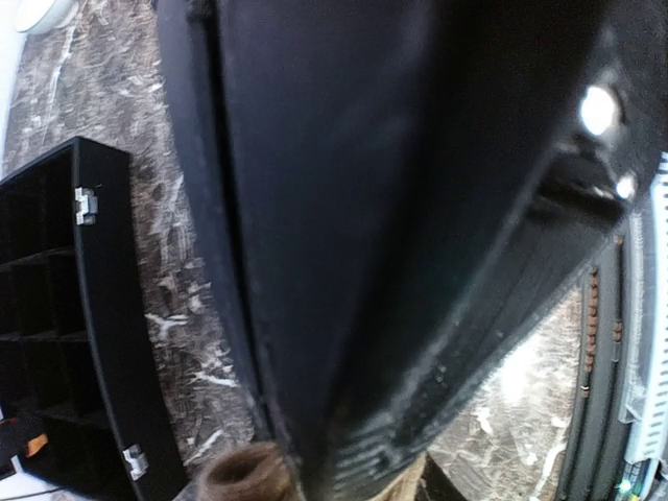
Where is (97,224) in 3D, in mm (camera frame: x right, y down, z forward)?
(-195, -23, 264)

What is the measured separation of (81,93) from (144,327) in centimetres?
29.5

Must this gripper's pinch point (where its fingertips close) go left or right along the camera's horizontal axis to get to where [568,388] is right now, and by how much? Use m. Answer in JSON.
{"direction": "right", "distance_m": 0.204}

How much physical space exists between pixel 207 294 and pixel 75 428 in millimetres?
256

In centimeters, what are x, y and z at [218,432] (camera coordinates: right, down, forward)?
(-10.2, 17.2, 30.2)

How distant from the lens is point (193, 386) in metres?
0.306

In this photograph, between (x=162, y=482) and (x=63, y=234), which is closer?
(x=162, y=482)

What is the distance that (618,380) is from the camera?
0.230 metres

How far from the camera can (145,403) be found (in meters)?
0.283

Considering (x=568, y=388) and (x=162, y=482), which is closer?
(x=568, y=388)

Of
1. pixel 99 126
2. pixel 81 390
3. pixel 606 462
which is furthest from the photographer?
pixel 99 126

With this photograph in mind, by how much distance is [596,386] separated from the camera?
0.772 feet

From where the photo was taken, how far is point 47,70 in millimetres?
358

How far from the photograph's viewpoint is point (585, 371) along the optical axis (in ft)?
0.783

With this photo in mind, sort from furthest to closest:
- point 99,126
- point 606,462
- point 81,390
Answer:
point 99,126
point 81,390
point 606,462

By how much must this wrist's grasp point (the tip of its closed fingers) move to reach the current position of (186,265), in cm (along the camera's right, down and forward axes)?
(-12.7, -4.2, 21.3)

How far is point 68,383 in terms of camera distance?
0.282 m

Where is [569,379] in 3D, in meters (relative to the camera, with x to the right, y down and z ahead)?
(0.206, 0.108, 0.241)

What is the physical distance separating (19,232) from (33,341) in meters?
0.125

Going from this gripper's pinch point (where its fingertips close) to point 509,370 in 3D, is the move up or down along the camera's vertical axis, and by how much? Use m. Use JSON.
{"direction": "down", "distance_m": 0.041}

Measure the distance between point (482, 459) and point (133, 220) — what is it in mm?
391

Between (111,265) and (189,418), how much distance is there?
0.163 metres

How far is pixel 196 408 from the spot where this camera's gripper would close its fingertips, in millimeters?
265

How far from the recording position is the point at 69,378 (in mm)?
282

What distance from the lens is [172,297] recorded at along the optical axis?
309 millimetres

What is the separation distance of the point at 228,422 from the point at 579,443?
32.9 cm
